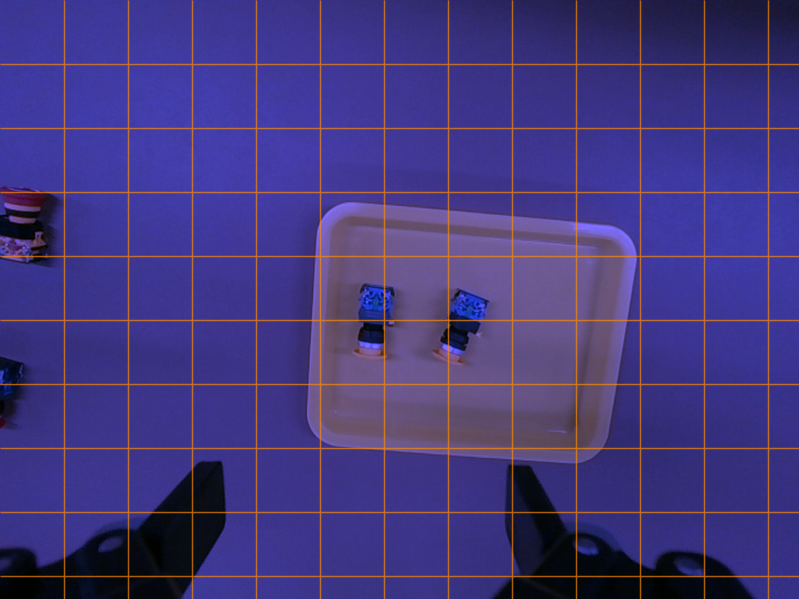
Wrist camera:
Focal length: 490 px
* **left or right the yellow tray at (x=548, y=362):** right
